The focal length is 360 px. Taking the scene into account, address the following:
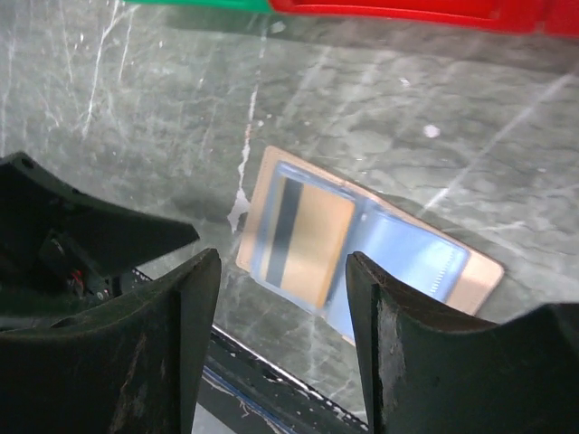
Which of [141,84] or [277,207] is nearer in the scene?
[277,207]

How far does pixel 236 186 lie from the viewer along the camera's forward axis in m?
0.271

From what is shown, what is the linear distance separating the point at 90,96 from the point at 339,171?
257 millimetres

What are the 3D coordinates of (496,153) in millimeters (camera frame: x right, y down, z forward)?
(101, -31, 178)

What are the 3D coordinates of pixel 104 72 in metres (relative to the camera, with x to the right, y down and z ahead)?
(-0.169, -0.125, 0.310)

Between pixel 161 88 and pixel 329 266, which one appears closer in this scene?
pixel 329 266

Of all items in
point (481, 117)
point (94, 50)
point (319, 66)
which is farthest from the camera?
point (94, 50)

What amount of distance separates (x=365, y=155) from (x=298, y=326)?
14.8 cm

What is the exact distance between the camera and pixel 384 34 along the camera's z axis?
0.618 ft

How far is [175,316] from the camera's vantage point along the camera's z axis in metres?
0.096

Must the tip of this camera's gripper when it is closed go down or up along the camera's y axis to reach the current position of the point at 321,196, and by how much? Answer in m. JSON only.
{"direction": "up", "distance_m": 0.029}

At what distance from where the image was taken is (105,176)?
355 millimetres

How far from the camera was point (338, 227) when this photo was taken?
23.5cm

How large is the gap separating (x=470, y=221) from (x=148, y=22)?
267 millimetres

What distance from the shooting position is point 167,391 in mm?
90

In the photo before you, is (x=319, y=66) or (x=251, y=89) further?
(x=251, y=89)

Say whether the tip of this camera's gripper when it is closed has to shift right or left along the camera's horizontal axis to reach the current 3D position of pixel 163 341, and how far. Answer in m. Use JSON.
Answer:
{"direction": "left", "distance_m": 0.030}

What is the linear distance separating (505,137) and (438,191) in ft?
0.137

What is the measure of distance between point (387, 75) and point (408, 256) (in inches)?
4.11

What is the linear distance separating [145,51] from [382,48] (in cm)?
19.1

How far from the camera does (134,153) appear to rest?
0.322 m

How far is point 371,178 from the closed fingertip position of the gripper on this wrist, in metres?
0.090

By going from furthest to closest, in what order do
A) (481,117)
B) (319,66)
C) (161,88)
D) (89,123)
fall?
(89,123)
(161,88)
(319,66)
(481,117)

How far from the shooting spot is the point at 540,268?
18.3 centimetres

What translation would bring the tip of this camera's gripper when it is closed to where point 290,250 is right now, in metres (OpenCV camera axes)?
(-0.001, 0.010, 0.113)

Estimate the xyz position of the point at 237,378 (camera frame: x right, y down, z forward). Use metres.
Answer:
(-0.057, 0.159, 0.343)

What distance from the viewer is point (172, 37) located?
0.854 ft
